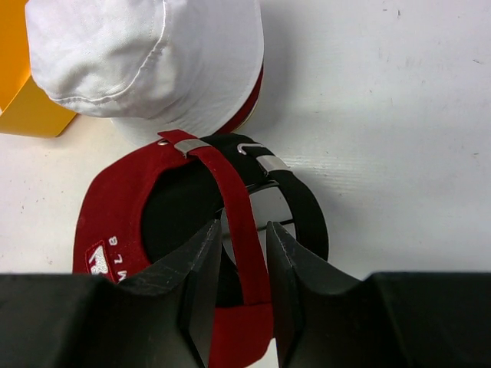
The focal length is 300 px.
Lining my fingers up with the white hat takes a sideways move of 7 cm to the left.
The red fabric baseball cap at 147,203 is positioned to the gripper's left.
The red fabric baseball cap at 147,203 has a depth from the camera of 17 cm.
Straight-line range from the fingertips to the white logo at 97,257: 9 cm.
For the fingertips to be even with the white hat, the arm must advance 15 cm.
